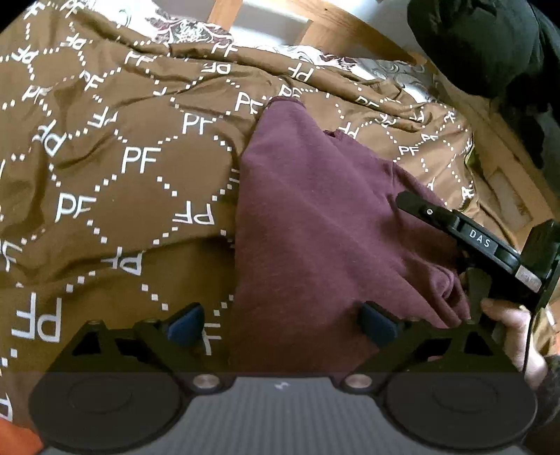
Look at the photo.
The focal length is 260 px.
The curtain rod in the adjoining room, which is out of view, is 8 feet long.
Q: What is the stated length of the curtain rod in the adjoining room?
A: 8 feet
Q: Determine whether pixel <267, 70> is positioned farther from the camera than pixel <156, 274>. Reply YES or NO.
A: YES.
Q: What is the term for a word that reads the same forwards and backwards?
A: Such a word is called a palindrome.
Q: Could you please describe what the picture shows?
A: A maroon garment lies on brown fabric with a white pattern, with black gripper fingers in the foreground and a hand and a black cylindrical device at the right.
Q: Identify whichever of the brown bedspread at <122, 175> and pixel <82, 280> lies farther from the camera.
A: The brown bedspread at <122, 175>.
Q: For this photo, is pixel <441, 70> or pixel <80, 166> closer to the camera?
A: Pixel <80, 166>.
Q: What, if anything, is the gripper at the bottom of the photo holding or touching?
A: The gripper appears to be touching the maroon garment.
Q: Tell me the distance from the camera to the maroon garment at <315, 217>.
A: 6.9 inches.
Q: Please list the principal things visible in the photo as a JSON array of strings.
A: ["maroon garment", "brown patterned fabric", "black gripper", "black cylindrical device with a cable", "hand", "wooden bar"]
